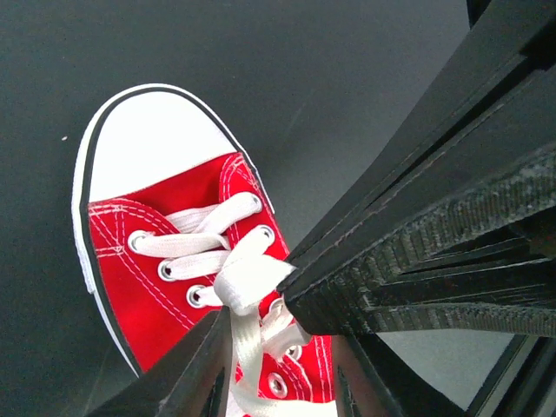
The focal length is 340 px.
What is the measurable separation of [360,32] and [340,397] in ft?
0.857

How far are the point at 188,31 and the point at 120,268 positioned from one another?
0.156 meters

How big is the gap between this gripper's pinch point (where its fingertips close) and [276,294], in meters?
0.040

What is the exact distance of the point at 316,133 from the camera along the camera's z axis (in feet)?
0.736

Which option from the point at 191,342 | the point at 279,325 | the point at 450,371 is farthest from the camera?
the point at 450,371

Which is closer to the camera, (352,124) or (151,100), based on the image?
(151,100)

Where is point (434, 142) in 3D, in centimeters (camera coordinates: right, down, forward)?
(2.9, -1.3, 6.3)

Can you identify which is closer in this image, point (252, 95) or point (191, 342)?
point (191, 342)

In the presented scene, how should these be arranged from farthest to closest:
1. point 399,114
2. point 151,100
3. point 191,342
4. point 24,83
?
1. point 399,114
2. point 24,83
3. point 151,100
4. point 191,342

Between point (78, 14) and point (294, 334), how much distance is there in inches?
8.24

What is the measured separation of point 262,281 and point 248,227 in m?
0.050

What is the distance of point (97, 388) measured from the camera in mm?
151

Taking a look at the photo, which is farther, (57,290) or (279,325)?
(57,290)

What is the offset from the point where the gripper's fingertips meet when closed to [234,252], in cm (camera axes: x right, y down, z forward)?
(-1.8, -1.7, 4.1)

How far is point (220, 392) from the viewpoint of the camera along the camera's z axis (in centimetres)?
8.2

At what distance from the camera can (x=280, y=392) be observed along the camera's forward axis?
125 millimetres

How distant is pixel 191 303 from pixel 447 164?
4.49 inches

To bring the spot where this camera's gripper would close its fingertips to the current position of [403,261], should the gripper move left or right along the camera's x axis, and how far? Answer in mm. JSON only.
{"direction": "right", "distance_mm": 22}

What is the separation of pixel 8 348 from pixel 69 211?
0.210 ft

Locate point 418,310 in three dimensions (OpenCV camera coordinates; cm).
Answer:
(2.9, 2.1, 7.1)

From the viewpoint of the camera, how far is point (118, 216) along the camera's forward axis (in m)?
0.137

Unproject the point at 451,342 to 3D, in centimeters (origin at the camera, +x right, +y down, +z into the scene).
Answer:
(11.1, 8.5, 21.8)

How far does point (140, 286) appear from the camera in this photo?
0.138 meters

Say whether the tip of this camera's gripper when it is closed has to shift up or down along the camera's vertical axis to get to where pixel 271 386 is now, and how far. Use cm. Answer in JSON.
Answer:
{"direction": "down", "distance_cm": 3.2}

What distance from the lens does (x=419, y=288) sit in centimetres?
7.3

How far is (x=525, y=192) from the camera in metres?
0.048

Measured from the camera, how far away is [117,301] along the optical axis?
0.448 ft
